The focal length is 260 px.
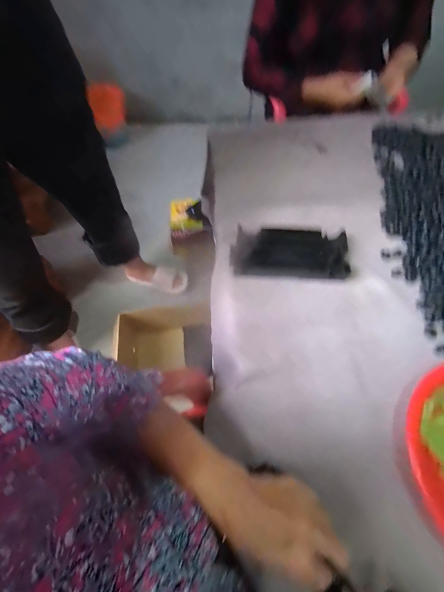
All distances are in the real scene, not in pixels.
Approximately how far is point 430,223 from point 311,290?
0.28 meters

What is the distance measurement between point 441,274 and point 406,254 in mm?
64

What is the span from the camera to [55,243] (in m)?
1.16

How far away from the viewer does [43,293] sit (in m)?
0.64

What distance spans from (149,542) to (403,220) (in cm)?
63.5

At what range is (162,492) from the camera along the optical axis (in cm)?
31.4

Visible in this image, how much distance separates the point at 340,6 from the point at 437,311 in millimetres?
811

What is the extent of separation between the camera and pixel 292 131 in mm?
623

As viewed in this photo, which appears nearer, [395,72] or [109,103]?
[395,72]

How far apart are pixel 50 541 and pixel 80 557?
0.090 ft

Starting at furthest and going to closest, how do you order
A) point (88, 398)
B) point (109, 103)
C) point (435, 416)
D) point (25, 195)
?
1. point (109, 103)
2. point (25, 195)
3. point (435, 416)
4. point (88, 398)

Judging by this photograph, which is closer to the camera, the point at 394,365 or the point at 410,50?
the point at 394,365

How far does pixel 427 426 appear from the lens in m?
0.34

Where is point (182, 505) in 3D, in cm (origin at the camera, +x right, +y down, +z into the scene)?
(-4.6, 24.9, 31.4)

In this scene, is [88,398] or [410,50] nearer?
[88,398]

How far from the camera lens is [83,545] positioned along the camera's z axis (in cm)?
19.4

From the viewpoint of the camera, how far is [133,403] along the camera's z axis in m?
0.30

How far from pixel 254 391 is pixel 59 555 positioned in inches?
10.57

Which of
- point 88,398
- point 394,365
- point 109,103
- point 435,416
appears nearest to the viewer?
point 88,398

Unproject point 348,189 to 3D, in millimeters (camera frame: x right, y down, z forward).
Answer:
(267, -224, 557)

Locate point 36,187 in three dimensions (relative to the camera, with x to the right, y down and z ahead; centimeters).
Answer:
(-72.0, -42.2, 102.8)

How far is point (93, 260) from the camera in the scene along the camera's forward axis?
125.6cm

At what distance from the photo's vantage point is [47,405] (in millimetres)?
238
